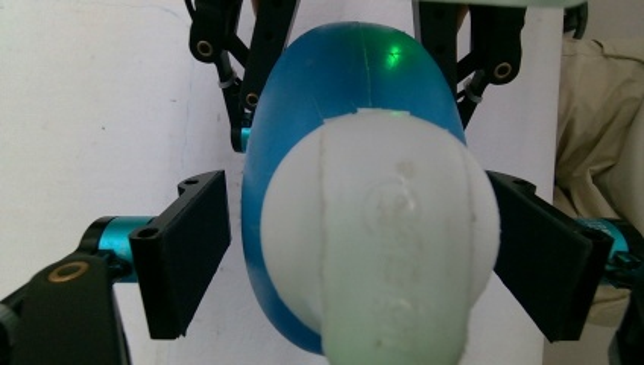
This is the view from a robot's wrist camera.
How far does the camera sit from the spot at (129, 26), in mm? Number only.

268

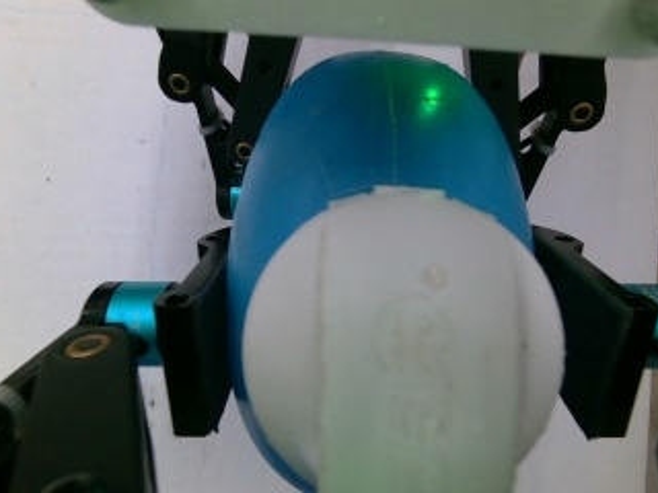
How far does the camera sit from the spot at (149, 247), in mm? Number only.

267

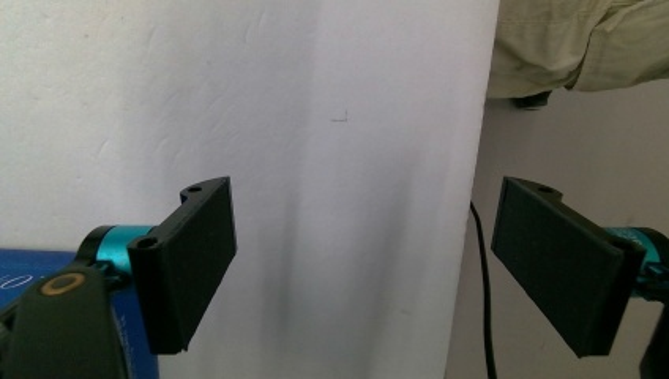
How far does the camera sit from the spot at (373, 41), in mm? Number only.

142

